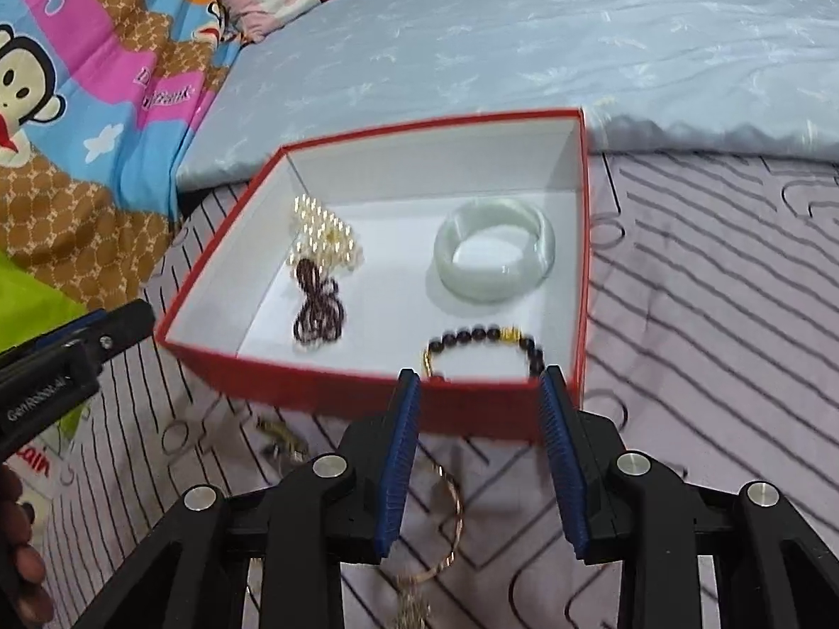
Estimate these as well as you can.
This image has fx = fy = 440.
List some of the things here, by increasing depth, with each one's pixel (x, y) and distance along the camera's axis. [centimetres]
1. black bead bracelet: [491, 334], 23.4 cm
2. pale green jade bangle: [504, 283], 24.0 cm
3. red and white box: [230, 322], 26.1 cm
4. dark brown cord: [322, 315], 26.5 cm
5. gold hair clip: [323, 238], 28.1 cm

